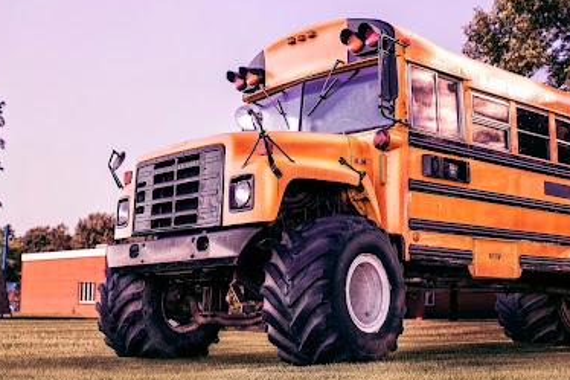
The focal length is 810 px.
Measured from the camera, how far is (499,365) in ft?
24.0

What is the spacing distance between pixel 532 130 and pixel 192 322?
176 inches

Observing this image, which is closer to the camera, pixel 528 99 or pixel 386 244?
pixel 386 244

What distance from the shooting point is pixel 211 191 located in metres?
6.99

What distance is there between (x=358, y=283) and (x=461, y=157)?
6.43 feet

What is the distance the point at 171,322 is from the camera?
8.29m

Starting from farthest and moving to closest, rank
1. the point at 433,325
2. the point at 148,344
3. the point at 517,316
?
the point at 433,325 > the point at 517,316 > the point at 148,344

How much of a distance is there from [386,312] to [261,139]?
73.7 inches

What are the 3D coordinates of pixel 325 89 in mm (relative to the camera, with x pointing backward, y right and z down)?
(-7923, 401, -996)

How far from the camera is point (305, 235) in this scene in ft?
21.8

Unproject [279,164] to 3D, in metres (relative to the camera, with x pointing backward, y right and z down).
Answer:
(-6.58, -0.04, -0.21)

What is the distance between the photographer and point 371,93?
7618 millimetres

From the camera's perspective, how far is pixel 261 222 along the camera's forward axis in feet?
21.6

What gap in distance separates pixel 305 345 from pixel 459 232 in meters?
2.40

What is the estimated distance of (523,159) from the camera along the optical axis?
29.7 feet

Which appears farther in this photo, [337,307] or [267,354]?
[267,354]

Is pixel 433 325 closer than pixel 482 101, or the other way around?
pixel 482 101

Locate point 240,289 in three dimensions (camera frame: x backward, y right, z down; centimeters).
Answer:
(-772, -42, 93)

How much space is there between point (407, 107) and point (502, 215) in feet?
6.47

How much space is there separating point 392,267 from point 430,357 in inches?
67.5

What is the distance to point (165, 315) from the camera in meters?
8.20

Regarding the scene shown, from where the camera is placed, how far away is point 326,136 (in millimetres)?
7123

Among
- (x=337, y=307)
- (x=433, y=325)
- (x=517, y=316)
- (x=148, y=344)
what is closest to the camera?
(x=337, y=307)
